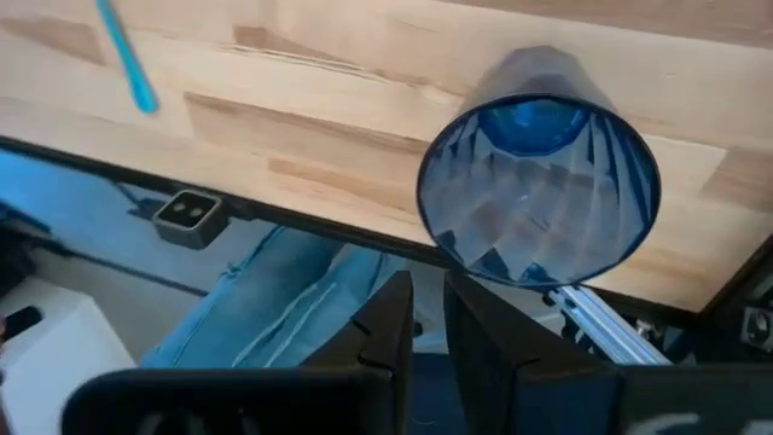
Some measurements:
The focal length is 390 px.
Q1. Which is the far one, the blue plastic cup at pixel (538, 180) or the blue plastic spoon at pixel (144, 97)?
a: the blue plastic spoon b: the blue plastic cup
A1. a

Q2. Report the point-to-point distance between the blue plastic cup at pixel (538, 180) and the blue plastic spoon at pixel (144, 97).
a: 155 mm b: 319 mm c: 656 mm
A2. b

